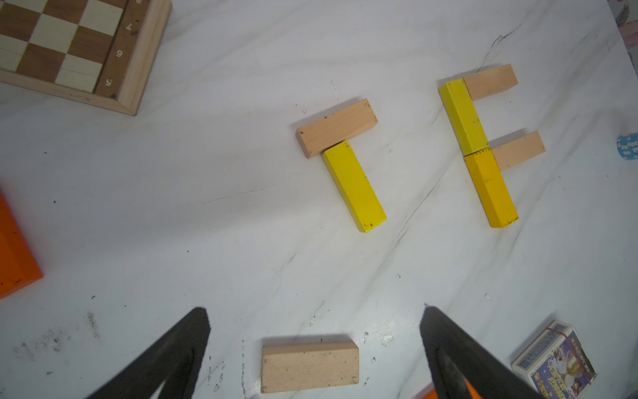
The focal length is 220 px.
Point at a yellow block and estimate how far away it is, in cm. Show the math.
Pixel: (349, 176)
Opposite edges: (333, 146), (374, 226)
Apparent size = √((374 − 333)² + (226 − 146)²) = 90 px
Real size ≈ 8.8 cm
Depth = focal length × real size / apparent size = 220 × 8.8 / 90 = 21.5 cm
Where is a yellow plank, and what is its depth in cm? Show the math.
Pixel: (455, 94)
Opposite edges: (449, 82), (477, 151)
Apparent size = √((477 − 449)² + (151 − 82)²) = 74 px
Real size ≈ 8.7 cm
Depth = focal length × real size / apparent size = 220 × 8.7 / 74 = 25.9 cm
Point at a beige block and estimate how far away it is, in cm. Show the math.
Pixel: (297, 367)
Opposite edges: (261, 370), (359, 363)
Apparent size = √((359 − 261)² + (370 − 363)²) = 98 px
Real size ≈ 8.8 cm
Depth = focal length × real size / apparent size = 220 × 8.8 / 98 = 19.8 cm
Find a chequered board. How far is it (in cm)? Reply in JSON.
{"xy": [56, 35], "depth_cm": 17.8}
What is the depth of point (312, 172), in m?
0.239
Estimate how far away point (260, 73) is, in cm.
24.2
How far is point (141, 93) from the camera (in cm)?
21.0
